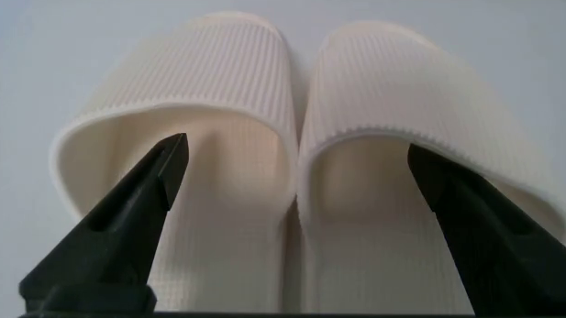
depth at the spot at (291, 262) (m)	0.137
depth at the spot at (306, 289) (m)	0.131
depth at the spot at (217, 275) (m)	0.132
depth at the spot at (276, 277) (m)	0.132
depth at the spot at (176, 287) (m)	0.129
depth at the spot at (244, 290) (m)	0.130
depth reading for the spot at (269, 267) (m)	0.133
